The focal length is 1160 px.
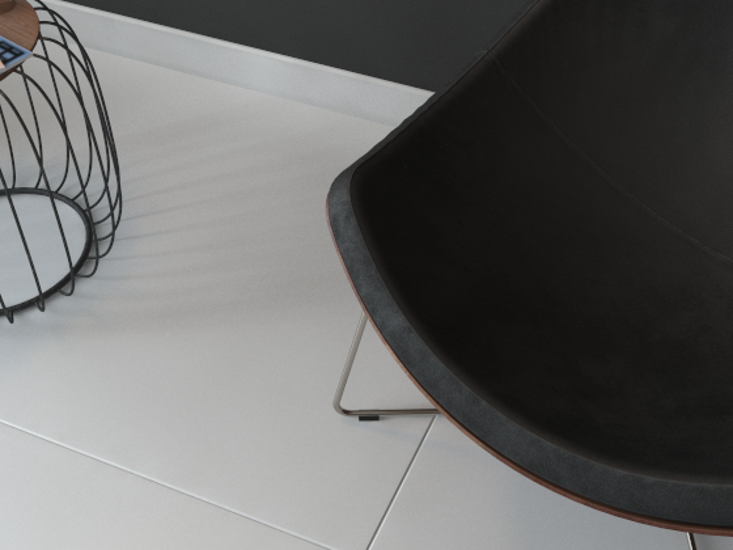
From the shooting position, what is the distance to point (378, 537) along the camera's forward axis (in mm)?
1602

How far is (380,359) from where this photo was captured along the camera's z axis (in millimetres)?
1813

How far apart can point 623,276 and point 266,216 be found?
75cm

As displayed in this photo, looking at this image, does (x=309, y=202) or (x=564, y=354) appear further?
(x=309, y=202)

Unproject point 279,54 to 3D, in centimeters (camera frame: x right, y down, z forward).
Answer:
(-17, -43, 222)

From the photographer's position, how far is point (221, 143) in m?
2.20

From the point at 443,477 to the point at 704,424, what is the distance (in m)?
0.46

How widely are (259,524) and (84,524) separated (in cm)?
24

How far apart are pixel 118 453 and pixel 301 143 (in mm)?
725

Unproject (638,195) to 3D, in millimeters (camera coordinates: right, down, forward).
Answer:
(375, -109, 1575)

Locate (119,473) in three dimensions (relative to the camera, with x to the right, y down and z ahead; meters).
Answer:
(-0.35, 0.28, 1.70)

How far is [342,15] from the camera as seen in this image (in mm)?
2083

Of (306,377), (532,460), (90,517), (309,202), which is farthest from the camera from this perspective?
(309,202)

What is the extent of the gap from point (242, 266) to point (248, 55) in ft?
1.63

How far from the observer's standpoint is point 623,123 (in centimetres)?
160

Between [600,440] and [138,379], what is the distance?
820mm

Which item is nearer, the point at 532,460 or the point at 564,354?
the point at 532,460

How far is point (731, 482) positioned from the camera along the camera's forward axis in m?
1.12

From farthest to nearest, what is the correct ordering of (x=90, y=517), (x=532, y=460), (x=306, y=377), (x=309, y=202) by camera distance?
(x=309, y=202), (x=306, y=377), (x=90, y=517), (x=532, y=460)

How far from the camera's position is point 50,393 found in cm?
180

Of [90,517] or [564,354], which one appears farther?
[90,517]

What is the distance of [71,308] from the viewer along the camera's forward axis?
6.30ft

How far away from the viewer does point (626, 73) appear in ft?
5.23
